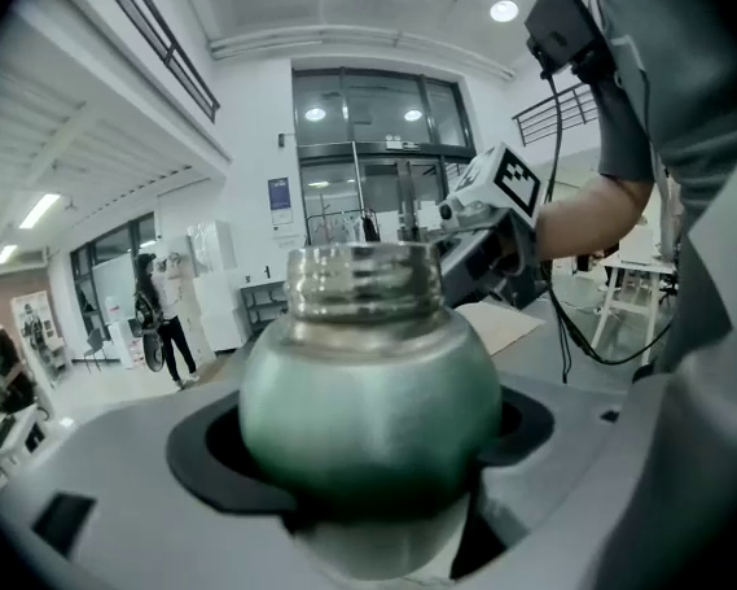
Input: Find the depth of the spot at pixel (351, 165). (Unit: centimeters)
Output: 286.5 centimeters.
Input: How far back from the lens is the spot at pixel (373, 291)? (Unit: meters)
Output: 0.064 meters.
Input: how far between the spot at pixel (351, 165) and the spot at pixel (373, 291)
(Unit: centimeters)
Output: 356.0 centimeters.
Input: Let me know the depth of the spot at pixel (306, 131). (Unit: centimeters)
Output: 255.7 centimeters.
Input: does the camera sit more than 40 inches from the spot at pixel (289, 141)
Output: Yes.
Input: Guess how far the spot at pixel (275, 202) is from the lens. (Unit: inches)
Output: 98.2 inches.
